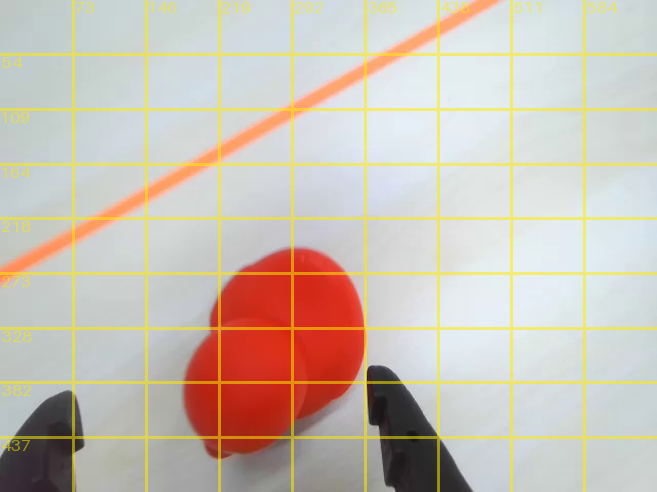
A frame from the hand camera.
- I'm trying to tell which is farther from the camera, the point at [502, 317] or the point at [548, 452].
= point at [502, 317]
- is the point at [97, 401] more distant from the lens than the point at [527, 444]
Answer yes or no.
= yes
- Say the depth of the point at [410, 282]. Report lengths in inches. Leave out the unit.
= 6.4
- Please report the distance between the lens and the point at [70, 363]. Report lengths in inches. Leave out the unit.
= 6.5
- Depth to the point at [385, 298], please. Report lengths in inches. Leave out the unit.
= 6.3
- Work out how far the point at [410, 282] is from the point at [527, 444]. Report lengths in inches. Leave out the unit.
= 2.9
